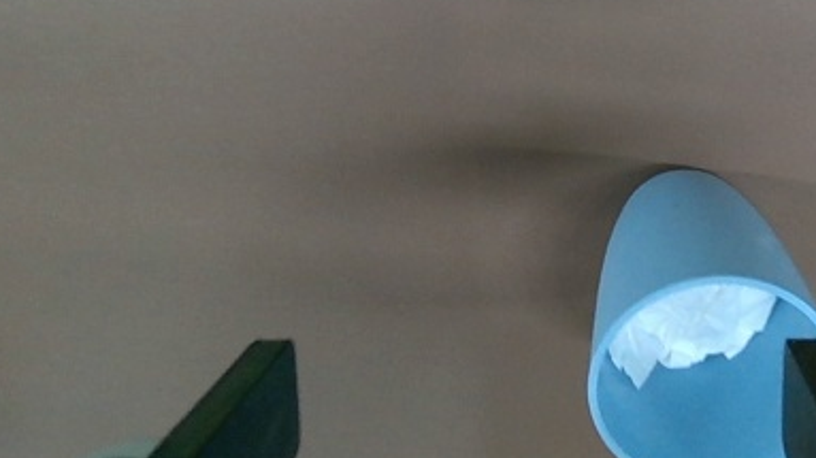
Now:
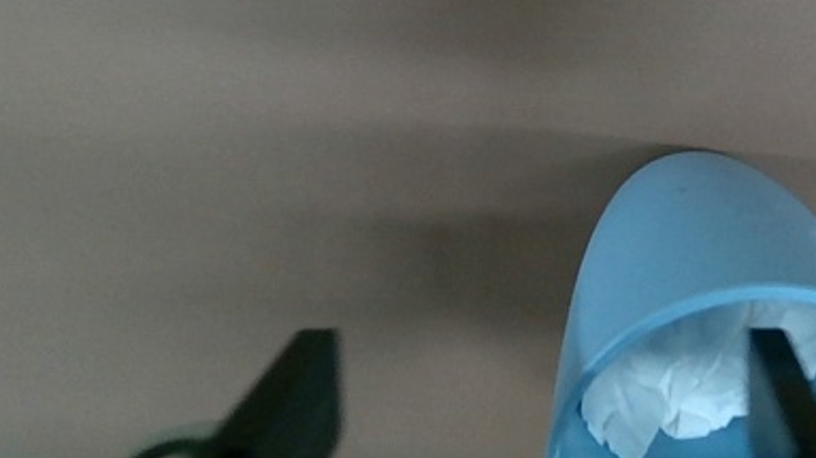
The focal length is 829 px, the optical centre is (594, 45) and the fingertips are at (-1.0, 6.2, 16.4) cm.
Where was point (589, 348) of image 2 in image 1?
[612, 310]
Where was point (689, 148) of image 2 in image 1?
[685, 167]
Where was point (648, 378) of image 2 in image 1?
[651, 328]
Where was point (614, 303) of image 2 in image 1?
[628, 282]
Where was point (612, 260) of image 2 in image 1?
[626, 253]
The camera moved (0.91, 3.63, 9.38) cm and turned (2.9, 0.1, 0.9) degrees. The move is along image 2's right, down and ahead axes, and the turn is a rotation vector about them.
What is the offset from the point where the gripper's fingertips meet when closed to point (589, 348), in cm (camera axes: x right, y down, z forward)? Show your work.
Match in image 1: (612, 310)
Lens distortion: small, but the parallax is too slight for a reliable depth
Depth by eye ≈ 15.2 cm
Right of the camera = (x − centre x) × depth ÷ focal length = (589 − 594) × 15.2 ÷ 829 = -0.1 cm
Down from the camera = (y − centre y) × depth ÷ focal length = (348 − 45) × 15.2 ÷ 829 = 5.6 cm
Offset = (right, down, depth) − fingertips = (-0.1, 5.6, 15.2) − (-1.0, 6.2, 16.4) = (0.9, -0.6, -1.2) cm
Between the fingers? yes
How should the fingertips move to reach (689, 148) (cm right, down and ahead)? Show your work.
Match in image 1: (685, 167)
Lens distortion: small
With the camera's turn undone = (685, 167) rotated by (-2.9, -0.1, -0.9) degrees = (687, 209)
Shift in y = 209 − 148 = 61 px
Pixels from centre = 209 − 45 = 164 px
Depth = (focal length × move down − pixels from centre × move ahead) ÷ shift = (829 × 3.63 − 164 × 9.38) ÷ 61 = (3009.27 − 1538.32) ÷ 61 = 1470.95 ÷ 61 = 24.1 cm
Right of the camera = (x − centre x) × depth ÷ focal length = (689 − 594) × 24.1 ÷ 829 = 2.8 cm
Down from the camera = (y − centre y) × depth ÷ focal length = (148 − 45) × 24.1 ÷ 829 = 3.0 cm
Offset = (right, down, depth) − fingertips = (2.8, 3.0, 24.1) − (-1.0, 6.2, 16.4) = (3.8, -3.2, 7.7) cm
Between the fingers? no
